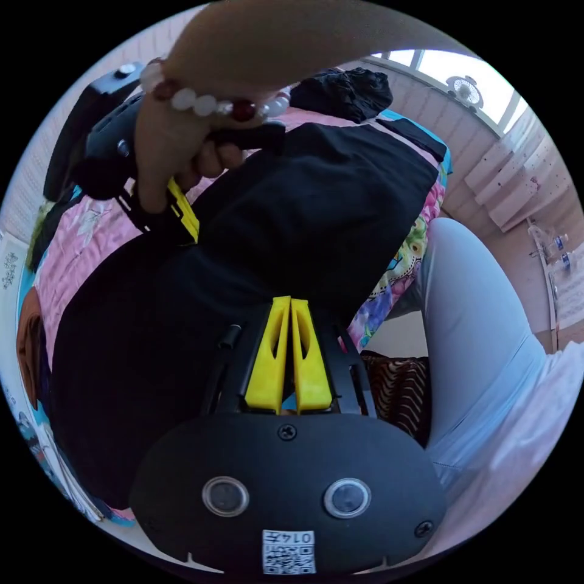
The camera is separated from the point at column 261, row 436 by 4 centimetres.
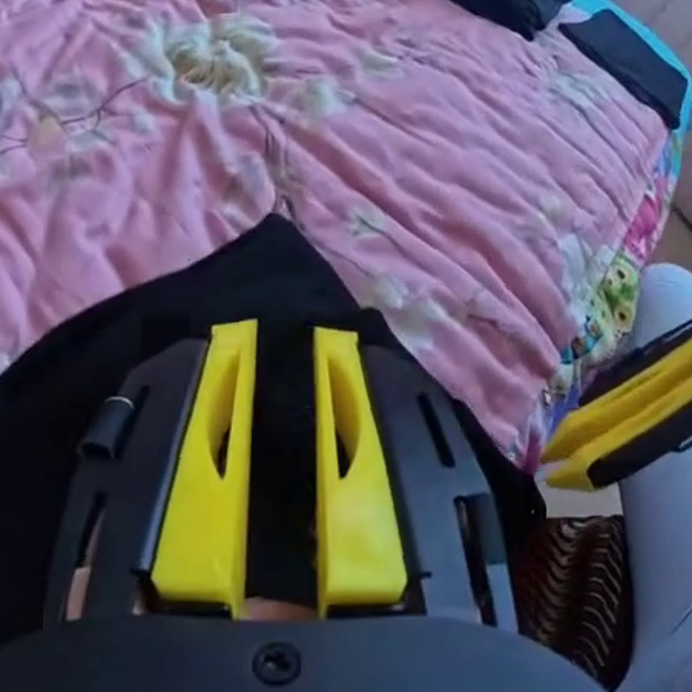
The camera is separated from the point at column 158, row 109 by 34 centimetres.
